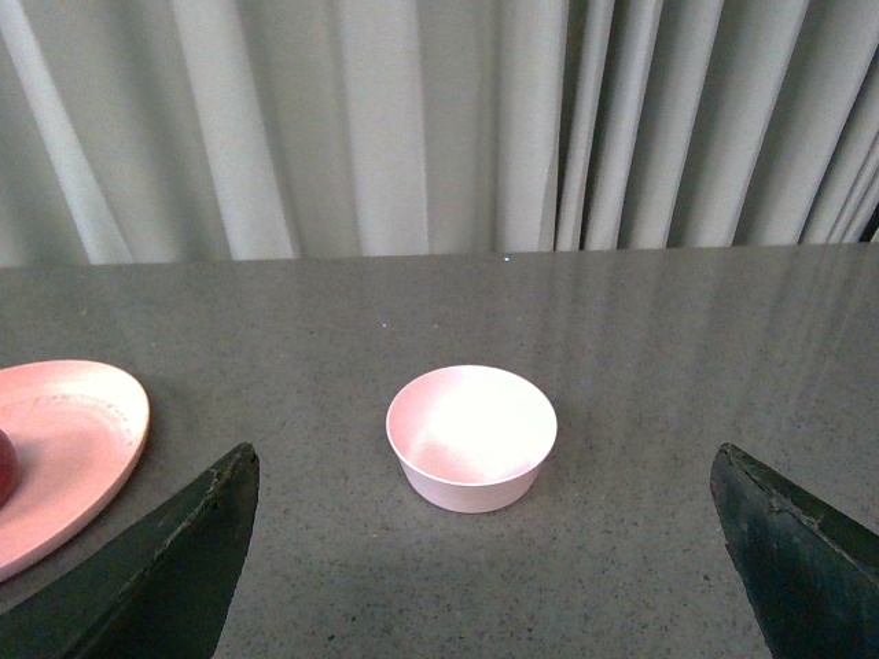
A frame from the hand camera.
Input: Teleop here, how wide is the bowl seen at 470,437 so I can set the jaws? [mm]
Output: 117
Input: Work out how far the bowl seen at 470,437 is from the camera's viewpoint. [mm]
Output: 430
